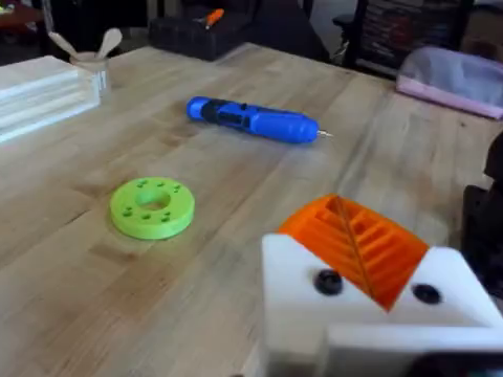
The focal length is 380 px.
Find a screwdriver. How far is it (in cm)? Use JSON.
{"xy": [250, 118], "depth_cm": 56.9}
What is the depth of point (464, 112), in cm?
78.0
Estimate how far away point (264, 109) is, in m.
0.574
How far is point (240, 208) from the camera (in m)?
0.448
